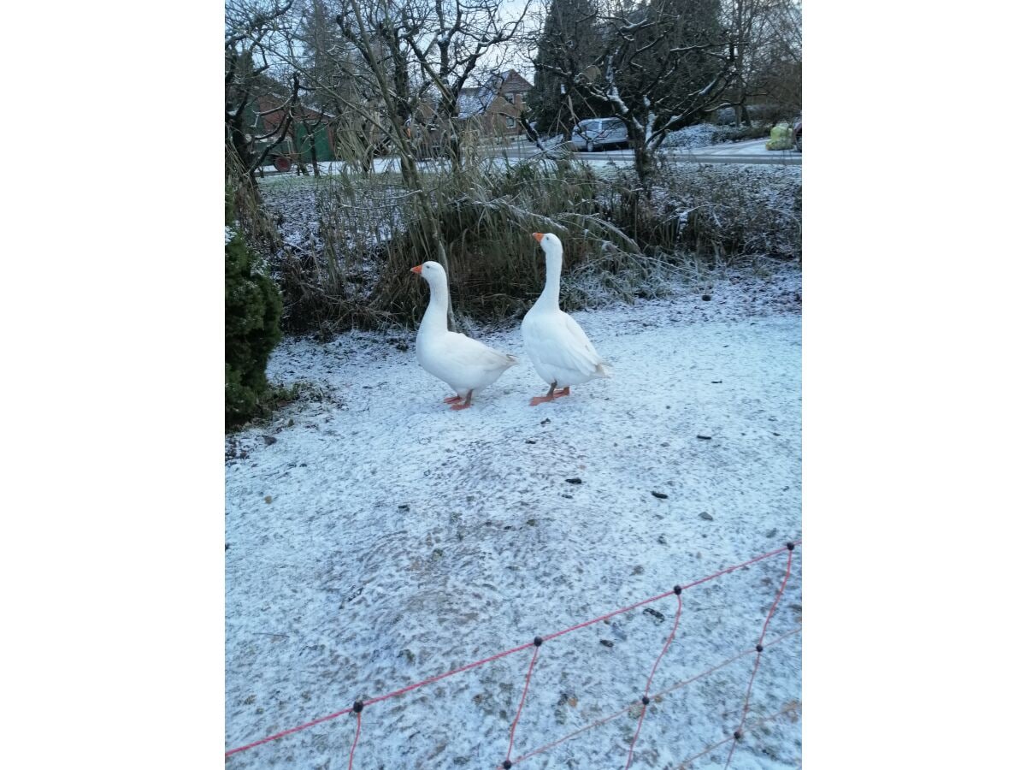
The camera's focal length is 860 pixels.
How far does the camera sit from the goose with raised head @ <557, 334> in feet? It's 14.1 feet away.
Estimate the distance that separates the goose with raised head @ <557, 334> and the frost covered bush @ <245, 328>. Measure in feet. ~5.1 feet
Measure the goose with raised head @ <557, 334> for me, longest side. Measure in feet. Probably 2.7 feet.
